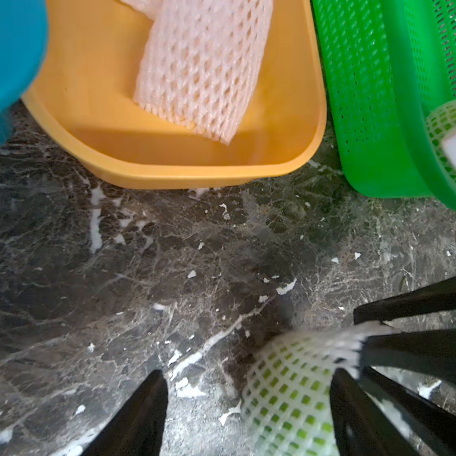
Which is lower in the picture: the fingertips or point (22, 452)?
In the picture, point (22, 452) appears lower than the fingertips.

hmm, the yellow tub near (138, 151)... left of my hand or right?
It's left for the yellow tub near (138, 151).

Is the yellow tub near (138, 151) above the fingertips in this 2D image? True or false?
True.

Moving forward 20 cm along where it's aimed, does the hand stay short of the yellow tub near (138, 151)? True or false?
false

